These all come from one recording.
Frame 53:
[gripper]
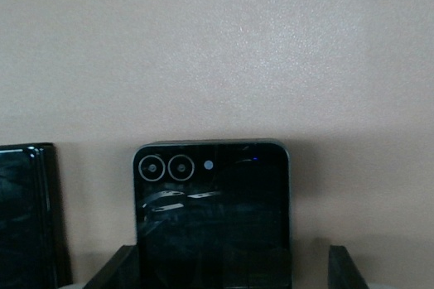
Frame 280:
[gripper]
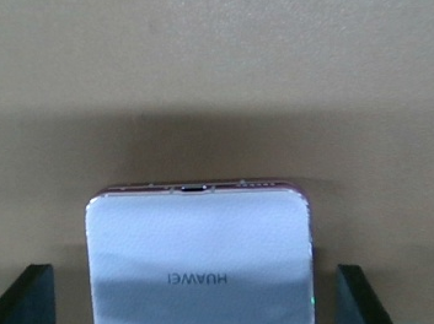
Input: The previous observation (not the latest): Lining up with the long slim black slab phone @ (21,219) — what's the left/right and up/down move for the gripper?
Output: Shift it 10.0 cm to the left and 2.2 cm up.
